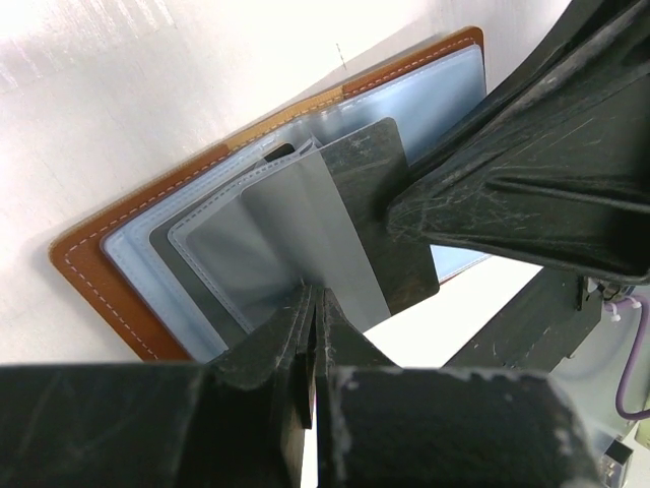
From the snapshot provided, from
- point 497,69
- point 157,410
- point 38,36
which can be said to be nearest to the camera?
point 157,410

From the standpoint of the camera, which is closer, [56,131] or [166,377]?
[166,377]

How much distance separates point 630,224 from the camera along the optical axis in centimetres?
12.3

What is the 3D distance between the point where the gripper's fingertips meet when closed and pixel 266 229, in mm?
33

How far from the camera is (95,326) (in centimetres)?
12.0

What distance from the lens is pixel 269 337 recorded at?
9.2 cm

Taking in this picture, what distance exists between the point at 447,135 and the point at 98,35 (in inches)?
4.23

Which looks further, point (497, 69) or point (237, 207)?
point (497, 69)

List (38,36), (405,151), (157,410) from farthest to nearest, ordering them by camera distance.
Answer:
(405,151), (38,36), (157,410)

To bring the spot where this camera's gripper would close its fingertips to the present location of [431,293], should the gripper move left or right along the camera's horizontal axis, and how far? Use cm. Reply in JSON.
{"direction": "right", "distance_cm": 4.8}

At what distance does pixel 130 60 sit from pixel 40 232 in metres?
0.05

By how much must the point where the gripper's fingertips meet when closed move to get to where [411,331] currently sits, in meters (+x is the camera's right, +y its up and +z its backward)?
(0.050, -0.030, -0.068)

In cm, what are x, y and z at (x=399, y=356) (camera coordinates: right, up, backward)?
(3.9, -6.0, -21.8)

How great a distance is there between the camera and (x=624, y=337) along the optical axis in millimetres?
447

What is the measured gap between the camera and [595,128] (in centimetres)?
11.2

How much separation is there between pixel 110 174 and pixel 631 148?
5.84 inches

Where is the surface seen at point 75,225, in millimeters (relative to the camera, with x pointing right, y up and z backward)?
(-70, 6, -108)

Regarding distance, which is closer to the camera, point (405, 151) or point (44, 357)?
point (44, 357)

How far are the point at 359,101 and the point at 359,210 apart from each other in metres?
0.04

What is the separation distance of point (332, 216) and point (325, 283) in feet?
0.09

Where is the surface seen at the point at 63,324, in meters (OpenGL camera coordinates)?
(-0.078, -0.022, -0.115)

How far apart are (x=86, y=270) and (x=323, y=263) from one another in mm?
74

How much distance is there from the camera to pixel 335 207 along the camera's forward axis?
0.14 m

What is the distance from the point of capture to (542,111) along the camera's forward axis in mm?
112

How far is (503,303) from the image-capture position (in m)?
0.26

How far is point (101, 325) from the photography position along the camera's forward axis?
12.1 cm

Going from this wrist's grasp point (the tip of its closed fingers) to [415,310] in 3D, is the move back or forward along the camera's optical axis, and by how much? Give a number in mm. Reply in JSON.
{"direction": "forward", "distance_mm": 64}
